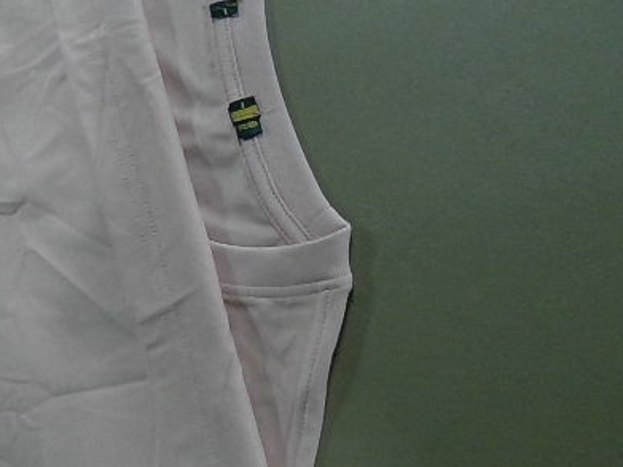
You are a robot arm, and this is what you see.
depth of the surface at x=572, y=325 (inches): 10.7
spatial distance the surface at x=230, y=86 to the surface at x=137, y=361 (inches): 4.8
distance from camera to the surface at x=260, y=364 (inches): 11.6
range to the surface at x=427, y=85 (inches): 11.6
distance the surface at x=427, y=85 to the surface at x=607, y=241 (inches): 3.5
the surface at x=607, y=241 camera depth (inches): 10.7
